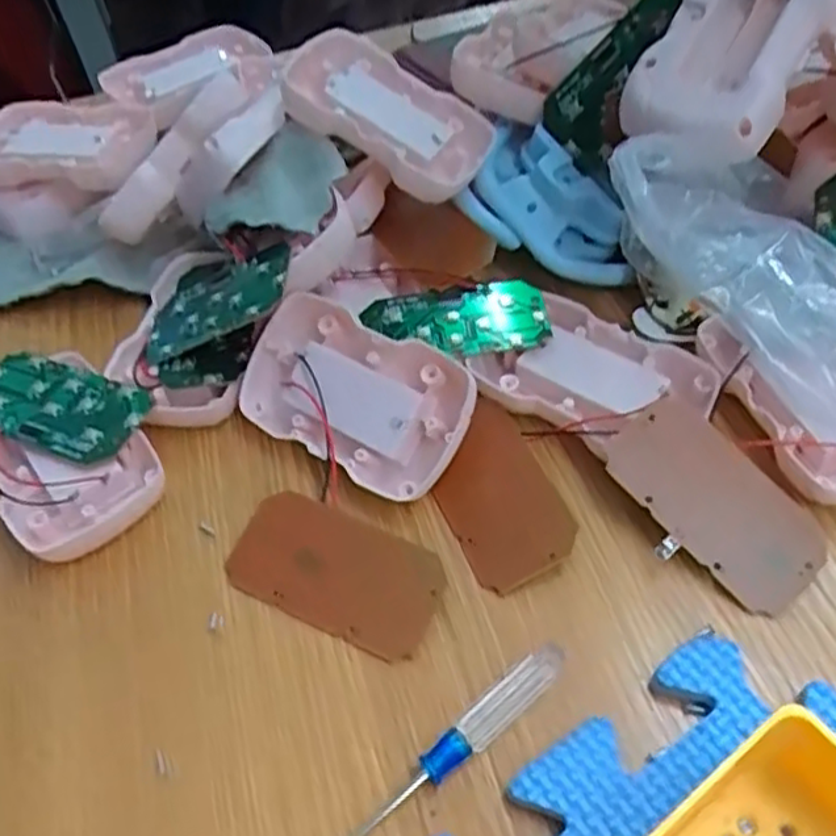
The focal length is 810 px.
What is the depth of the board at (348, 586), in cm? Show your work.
Edge pixels: (242, 532), (431, 619)
Actual span ≈ 7.0 cm
Span in the image = √((431 - 242)² + (619 - 532)²) = 208 px
Distance = focal length · actual span / span in the image = 810 · 7.0 / 208 = 27.3 cm
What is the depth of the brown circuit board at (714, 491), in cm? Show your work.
Edge pixels: (631, 418), (806, 588)
Actual span ≈ 8.3 cm
Span in the image = √((806 - 631)² + (588 - 418)²) = 244 px
Distance = focal length · actual span / span in the image = 810 · 8.3 / 244 = 27.6 cm
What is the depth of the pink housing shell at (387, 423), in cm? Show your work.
Edge pixels: (255, 346), (459, 447)
Actual span ≈ 8.5 cm
Span in the image = √((459 - 255)² + (447 - 346)²) = 228 px
Distance = focal length · actual span / span in the image = 810 · 8.5 / 228 = 30.2 cm
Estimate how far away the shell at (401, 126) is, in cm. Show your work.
Edge pixels: (292, 53), (476, 174)
Actual span ≈ 9.5 cm
Span in the image = √((476 - 292)² + (174 - 53)²) = 220 px
Distance = focal length · actual span / span in the image = 810 · 9.5 / 220 = 35.0 cm
